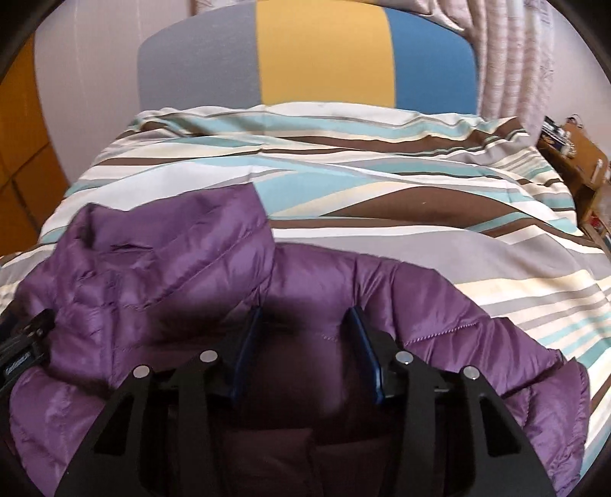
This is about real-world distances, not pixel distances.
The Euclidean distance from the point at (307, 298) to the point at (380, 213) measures 11 cm.
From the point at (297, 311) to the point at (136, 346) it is 9 cm.
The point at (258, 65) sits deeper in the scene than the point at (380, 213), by 27 cm.
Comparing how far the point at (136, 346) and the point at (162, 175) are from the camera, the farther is the point at (162, 175).
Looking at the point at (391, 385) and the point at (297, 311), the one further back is the point at (297, 311).
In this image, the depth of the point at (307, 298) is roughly 10 cm.
